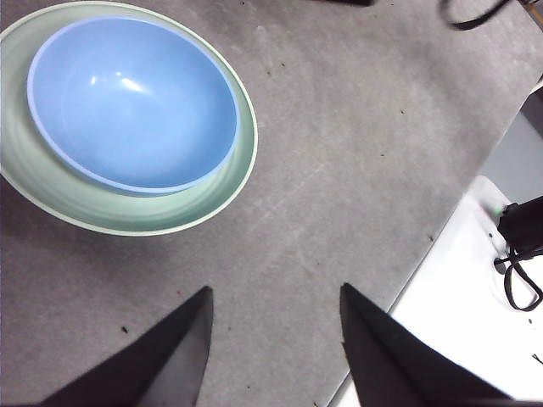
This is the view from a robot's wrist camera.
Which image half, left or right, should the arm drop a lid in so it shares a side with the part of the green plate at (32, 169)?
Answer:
left
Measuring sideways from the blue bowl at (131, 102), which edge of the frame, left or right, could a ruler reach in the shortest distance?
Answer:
left
